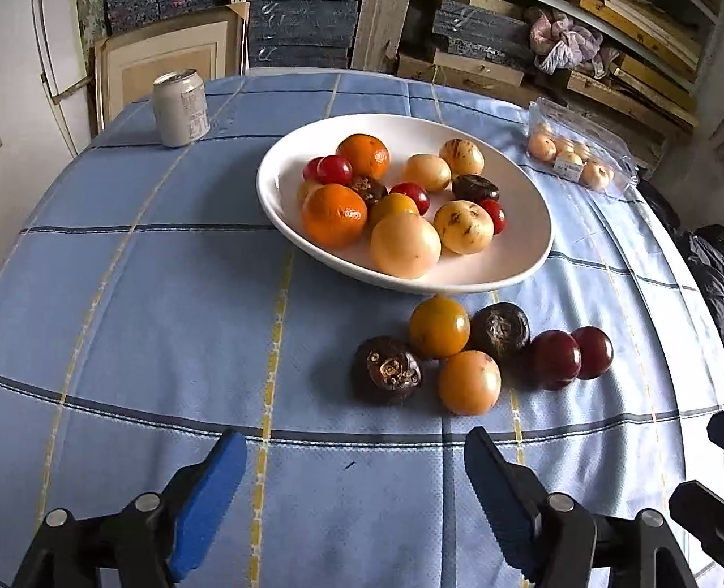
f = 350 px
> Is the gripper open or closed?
Open
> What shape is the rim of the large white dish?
Oval
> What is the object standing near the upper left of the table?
A drink can
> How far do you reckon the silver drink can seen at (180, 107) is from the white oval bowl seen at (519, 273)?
37.9 centimeters
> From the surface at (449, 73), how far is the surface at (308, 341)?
127.4 centimeters
